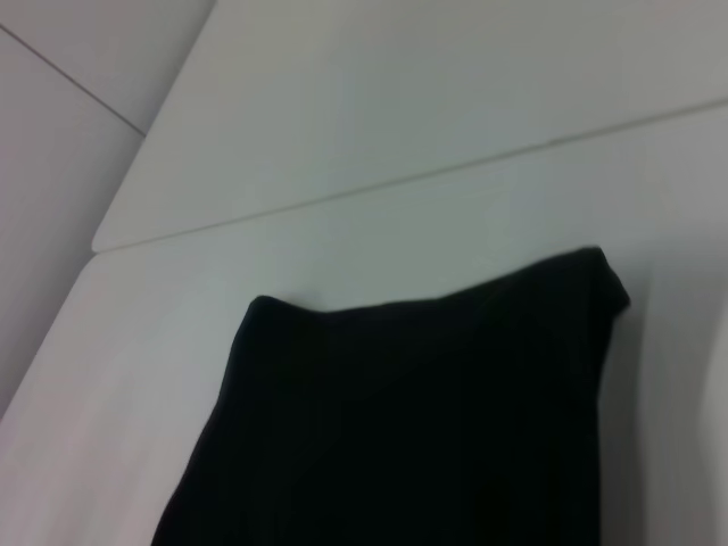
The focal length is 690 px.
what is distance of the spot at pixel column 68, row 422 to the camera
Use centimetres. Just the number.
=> 59.1
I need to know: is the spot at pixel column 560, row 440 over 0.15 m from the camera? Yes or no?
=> Yes
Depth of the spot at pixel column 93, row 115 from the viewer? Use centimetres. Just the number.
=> 82.2
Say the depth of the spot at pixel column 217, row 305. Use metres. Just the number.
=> 0.528
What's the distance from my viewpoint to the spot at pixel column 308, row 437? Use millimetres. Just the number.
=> 370
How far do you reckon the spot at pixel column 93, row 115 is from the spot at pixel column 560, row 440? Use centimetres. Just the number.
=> 72.3
